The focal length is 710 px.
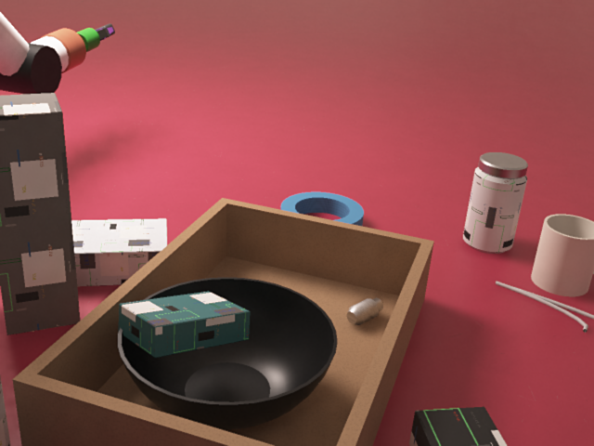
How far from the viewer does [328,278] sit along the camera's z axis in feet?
2.762

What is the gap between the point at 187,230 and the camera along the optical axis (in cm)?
77.5

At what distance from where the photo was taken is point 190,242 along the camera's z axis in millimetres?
767

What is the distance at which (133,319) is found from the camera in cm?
59.2

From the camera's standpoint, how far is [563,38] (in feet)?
7.979

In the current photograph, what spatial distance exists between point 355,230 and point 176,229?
265 millimetres

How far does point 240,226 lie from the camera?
2.801 feet

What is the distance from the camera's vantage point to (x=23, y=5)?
7.733ft

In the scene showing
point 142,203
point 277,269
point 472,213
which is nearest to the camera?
point 277,269

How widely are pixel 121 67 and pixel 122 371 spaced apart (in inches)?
46.51

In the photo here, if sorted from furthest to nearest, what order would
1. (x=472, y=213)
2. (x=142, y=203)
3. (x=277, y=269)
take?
(x=142, y=203)
(x=472, y=213)
(x=277, y=269)

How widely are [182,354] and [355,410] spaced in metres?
0.211

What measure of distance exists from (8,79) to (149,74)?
0.713m

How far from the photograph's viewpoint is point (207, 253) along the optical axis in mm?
819

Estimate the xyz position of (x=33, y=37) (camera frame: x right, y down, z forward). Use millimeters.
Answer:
(-719, -506, 1926)

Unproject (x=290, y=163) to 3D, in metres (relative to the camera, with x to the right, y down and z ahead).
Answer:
(-0.010, -0.101, 1.191)

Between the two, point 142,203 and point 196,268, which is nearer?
point 196,268

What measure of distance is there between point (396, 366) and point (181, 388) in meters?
0.201

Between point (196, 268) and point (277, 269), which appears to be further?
point (277, 269)

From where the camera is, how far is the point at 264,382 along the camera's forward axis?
2.154 ft

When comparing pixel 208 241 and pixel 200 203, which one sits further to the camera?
pixel 200 203

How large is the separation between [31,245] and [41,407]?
7.62 inches

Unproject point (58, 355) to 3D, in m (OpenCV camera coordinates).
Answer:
(-0.191, 0.106, 0.564)
